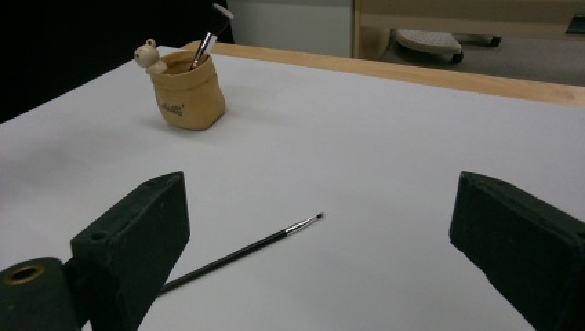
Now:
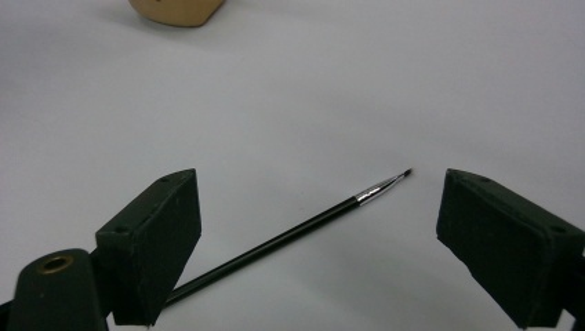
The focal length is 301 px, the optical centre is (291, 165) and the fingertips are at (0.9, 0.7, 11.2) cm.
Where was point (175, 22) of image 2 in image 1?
[190, 127]
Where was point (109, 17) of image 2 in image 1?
[149, 125]
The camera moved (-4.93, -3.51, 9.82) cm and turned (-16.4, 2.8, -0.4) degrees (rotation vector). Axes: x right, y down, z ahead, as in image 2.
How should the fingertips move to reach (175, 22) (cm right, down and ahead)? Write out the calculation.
In image 1: (190, 127)
Lens distortion: small
Without the rotation = (190, 127) rotated by (16.4, -2.8, 0.4) degrees = (165, 31)
Disparity in x = 165 - 175 = -10 px
Pixels from centre = 165 - 291 = -126 px
Depth = (focal length * move right - pixels from centre * move ahead) / disparity = (301 * (-4.93) - (-126) * 9.82) / (-10) = (-1483.93 - (-1237.32)) / (-10) = -246.61 / (-10) = 24.7 cm
Right of the camera = (x - centre x) * depth / focal length = (175 - 291) * 24.7 / 301 = -9.5 cm
Down from the camera = (y - centre y) * depth / focal length = (22 - 165) * 24.7 / 301 = -11.7 cm
Offset = (right, down, depth) - fingertips = (-9.5, -11.7, 24.7) - (0.9, 0.7, 11.2) = (-10.4, -12.4, 13.5) cm
Would the fingertips close on that exact spot? no
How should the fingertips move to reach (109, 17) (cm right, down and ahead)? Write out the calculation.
In image 1: (149, 125)
Lens distortion: small
Without the rotation = (149, 125) rotated by (16.4, -2.8, 0.4) degrees = (118, 28)
Disparity in y = 28 - 17 = 11 px
Pixels from centre = 28 - 165 = -137 px
Depth = (focal length * move down - pixels from centre * move ahead) / disparity = (301 * (-3.51) - (-137) * 9.82) / 11 = (-1056.51 - (-1345.34)) / 11 = 288.83 / 11 = 26.3 cm
Right of the camera: about -16.1 cm
Down from the camera: about -13.1 cm
Offset = (right, down, depth) - fingertips = (-16.1, -13.1, 26.3) - (0.9, 0.7, 11.2) = (-17.0, -13.8, 15.1) cm
Would the fingertips close on that exact spot? no
